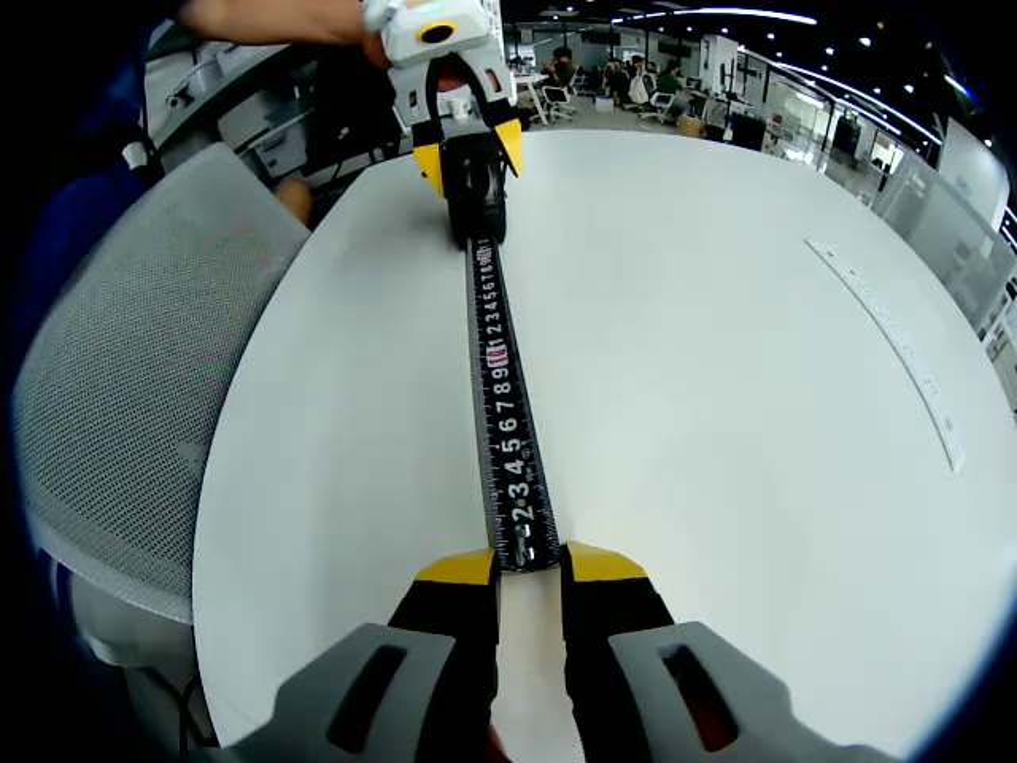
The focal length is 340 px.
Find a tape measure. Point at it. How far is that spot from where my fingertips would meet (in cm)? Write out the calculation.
Where the fingertips would meet: at (530, 545), depth ≈ 12.5 cm
Tape measure: at (517, 501), depth ≈ 12.1 cm
Forward = object depth - fingertip depth = 12.1 - 12.5 = -0.4 cm
Right of the fingertips ≈ -0.5 cm
Down from the fingertips ≈ -2.1 cm
Distance = sqrt(forward^2 + right^2 + down^2) = sqrt((-0.4)^2 + (-0.5)^2 + (-2.1)^2) = 2.2 cm
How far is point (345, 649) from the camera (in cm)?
4.6
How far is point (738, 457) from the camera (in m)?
0.140
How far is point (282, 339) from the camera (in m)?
0.220
